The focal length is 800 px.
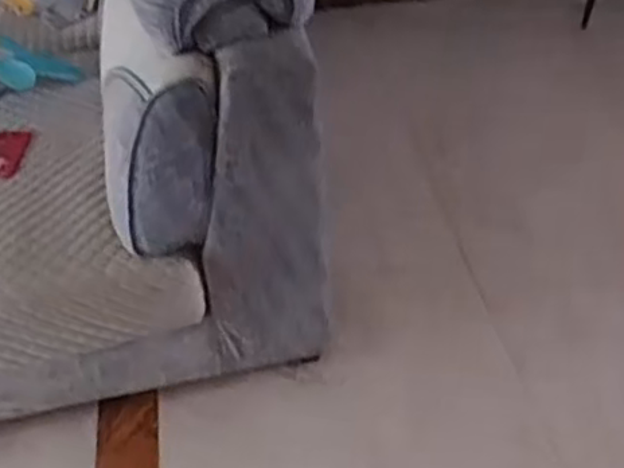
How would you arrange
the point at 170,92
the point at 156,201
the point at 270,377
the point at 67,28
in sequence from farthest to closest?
the point at 67,28, the point at 270,377, the point at 156,201, the point at 170,92

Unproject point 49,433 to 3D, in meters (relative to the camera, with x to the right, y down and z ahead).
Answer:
(-0.534, 0.406, 1.629)

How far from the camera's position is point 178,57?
129.9 cm

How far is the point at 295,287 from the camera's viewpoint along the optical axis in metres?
1.610

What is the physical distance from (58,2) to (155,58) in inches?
39.02

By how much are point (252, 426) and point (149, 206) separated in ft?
1.822

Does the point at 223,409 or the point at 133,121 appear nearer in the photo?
the point at 133,121

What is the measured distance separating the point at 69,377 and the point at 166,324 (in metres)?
0.227

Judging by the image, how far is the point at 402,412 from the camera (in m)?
1.759

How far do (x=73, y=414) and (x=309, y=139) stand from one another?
77.8 centimetres

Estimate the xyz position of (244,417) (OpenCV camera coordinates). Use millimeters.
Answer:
(-143, 386, 1678)

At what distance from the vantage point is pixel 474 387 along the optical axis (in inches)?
74.56

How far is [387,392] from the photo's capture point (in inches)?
70.56

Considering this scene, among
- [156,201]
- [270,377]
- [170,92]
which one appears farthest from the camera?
[270,377]

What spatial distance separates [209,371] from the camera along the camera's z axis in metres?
1.705

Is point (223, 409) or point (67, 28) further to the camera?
point (67, 28)

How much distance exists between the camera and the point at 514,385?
1.943 meters

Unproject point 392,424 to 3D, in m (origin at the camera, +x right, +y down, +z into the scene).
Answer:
(0.175, 0.416, 1.737)

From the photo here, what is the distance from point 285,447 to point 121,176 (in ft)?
2.156

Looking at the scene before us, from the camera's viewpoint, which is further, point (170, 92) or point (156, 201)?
point (156, 201)

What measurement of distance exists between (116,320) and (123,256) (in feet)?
0.419

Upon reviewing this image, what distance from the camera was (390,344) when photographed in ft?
6.059

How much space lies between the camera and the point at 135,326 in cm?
150.3
